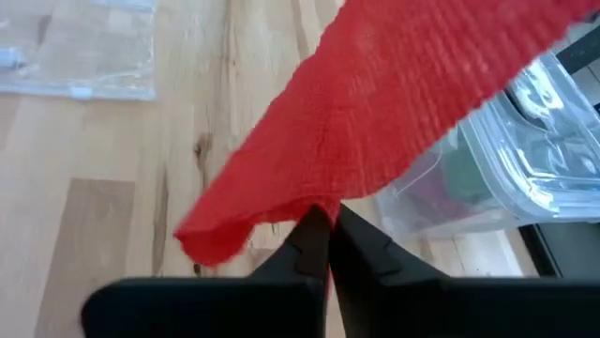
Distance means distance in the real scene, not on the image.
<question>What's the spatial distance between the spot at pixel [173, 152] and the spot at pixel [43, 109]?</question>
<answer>In the real scene, the spot at pixel [173, 152] and the spot at pixel [43, 109] are separated by 10.5 centimeters, point to point.</answer>
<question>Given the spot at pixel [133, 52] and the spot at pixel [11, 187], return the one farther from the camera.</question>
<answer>Of the spot at pixel [133, 52] and the spot at pixel [11, 187], the one farther from the camera is the spot at pixel [133, 52].</answer>
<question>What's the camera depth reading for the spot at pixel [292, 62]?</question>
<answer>The distance between the lens and the spot at pixel [292, 62] is 39.4 centimeters.</answer>
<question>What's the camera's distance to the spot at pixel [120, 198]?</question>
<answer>From where the picture was taken, the spot at pixel [120, 198] is about 23.5 centimeters away.</answer>
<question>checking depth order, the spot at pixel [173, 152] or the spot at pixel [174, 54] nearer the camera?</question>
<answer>In this photo, of the spot at pixel [173, 152] and the spot at pixel [174, 54], the one closer to the camera is the spot at pixel [173, 152].</answer>
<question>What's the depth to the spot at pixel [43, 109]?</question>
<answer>Along the camera's viewing axis, the spot at pixel [43, 109] is 24.2 centimeters out.</answer>
